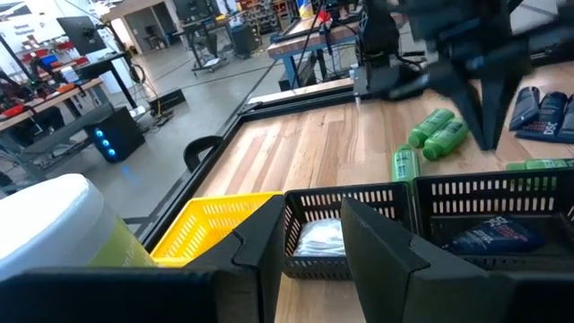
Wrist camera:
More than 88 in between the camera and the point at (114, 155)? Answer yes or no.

yes

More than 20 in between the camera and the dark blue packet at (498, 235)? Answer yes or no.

no

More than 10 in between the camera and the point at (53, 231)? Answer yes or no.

no

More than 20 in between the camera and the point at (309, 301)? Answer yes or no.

no

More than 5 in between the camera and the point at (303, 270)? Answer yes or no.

yes

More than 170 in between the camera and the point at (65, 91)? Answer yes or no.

no

